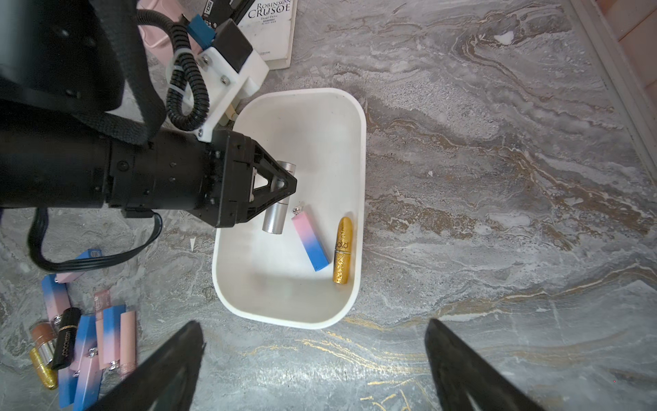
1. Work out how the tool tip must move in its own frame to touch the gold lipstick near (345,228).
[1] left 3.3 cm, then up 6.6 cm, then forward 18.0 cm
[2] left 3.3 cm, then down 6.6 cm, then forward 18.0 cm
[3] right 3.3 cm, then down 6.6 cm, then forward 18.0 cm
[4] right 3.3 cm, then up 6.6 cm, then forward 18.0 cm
3
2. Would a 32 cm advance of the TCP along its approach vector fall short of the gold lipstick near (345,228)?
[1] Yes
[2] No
2
